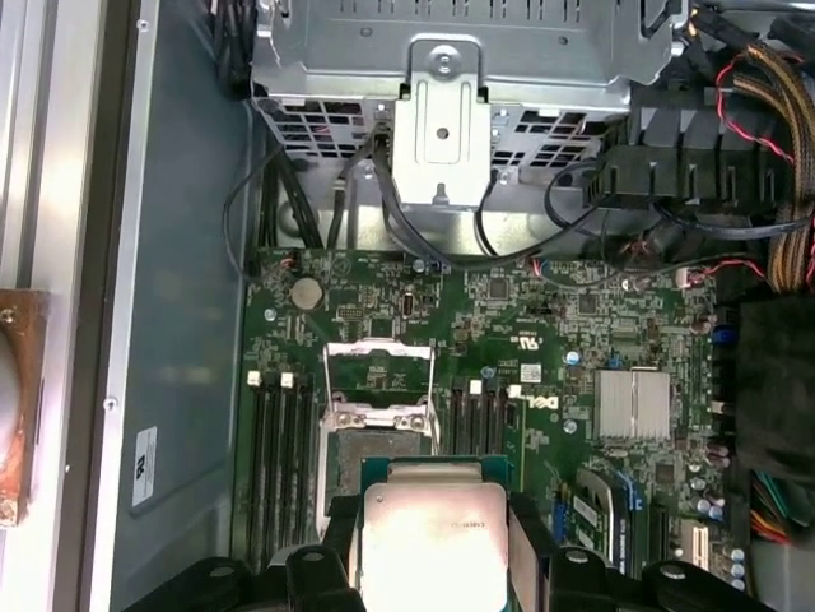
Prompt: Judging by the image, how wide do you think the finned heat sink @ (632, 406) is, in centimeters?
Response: The finned heat sink @ (632, 406): about 4.6 cm.

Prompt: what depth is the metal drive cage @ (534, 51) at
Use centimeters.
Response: The metal drive cage @ (534, 51) sits about 25.3 cm away.

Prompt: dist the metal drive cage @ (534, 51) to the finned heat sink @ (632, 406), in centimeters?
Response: I get 21.3 cm.

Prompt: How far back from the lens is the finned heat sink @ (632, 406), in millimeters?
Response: 313 mm or so.

